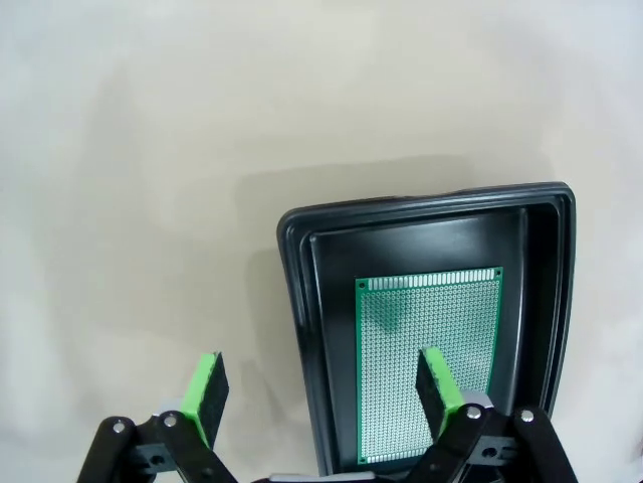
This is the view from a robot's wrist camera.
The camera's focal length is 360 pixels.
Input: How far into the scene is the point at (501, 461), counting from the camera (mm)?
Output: Approximately 87 mm.
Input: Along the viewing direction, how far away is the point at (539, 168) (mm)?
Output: Approximately 168 mm.
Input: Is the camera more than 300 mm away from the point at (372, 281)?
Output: No.
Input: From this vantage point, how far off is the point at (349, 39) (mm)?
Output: Approximately 148 mm.
